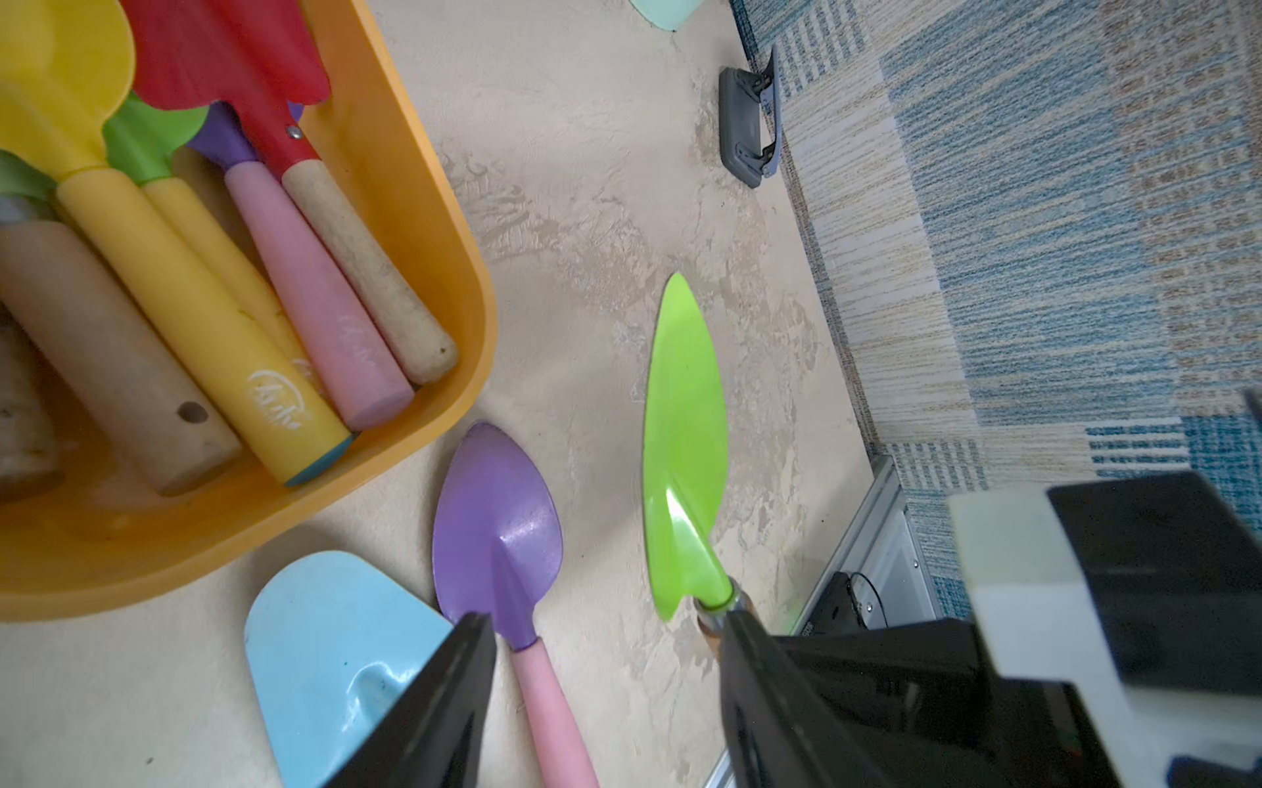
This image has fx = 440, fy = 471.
The length of the pink handle @ (370, 389) is about 10 cm.
When the grey hole punch and the wooden handle @ (418, 340) are compared by distance to the camera, the closer is the wooden handle.
A string stretched from the wooden handle @ (418, 340) to the grey hole punch @ (751, 162) would measure 37 cm.
The distance from the storage box @ (98, 543) to the pink handle @ (370, 389) is 9 cm.
